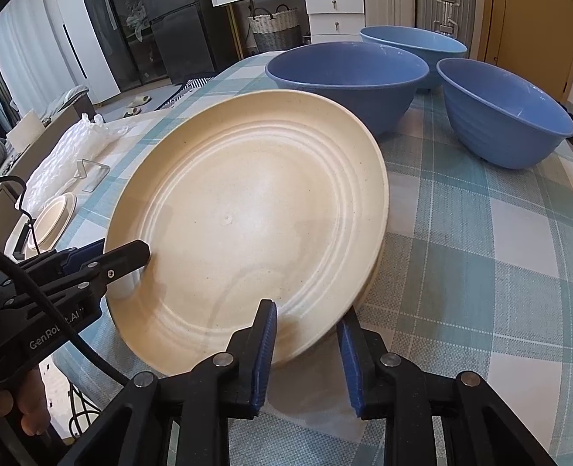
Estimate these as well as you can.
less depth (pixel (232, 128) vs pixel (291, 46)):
pixel (232, 128)
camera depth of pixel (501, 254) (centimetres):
17.6
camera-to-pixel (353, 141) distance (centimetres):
14.3
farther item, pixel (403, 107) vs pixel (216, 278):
pixel (403, 107)
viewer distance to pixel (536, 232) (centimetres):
17.8
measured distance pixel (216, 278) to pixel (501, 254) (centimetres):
23.1
